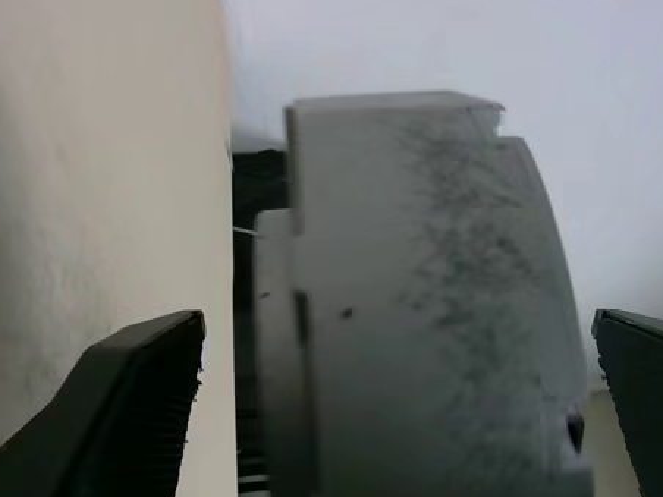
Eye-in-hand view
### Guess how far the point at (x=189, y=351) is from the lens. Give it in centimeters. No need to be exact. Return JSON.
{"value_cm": 9}

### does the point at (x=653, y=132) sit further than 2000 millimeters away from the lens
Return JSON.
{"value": false}

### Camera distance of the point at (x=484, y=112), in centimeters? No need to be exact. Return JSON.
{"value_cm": 10}

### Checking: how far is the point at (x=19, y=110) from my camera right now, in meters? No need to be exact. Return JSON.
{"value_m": 0.19}

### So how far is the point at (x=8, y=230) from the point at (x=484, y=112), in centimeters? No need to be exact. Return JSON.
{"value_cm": 14}

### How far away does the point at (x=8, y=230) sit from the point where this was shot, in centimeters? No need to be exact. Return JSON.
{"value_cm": 18}

